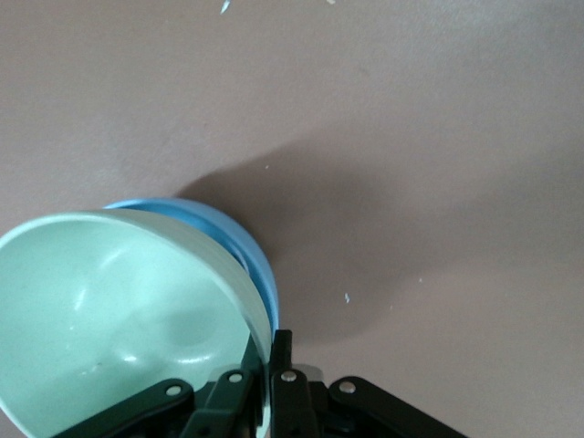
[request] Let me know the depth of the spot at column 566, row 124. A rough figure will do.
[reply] roughly 18cm
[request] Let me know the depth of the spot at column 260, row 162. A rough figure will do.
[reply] roughly 22cm
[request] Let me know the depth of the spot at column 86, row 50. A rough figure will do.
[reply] roughly 21cm
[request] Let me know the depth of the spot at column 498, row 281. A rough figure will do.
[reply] roughly 21cm
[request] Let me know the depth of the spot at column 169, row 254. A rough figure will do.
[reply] roughly 18cm
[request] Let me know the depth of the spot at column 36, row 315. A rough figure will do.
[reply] roughly 15cm
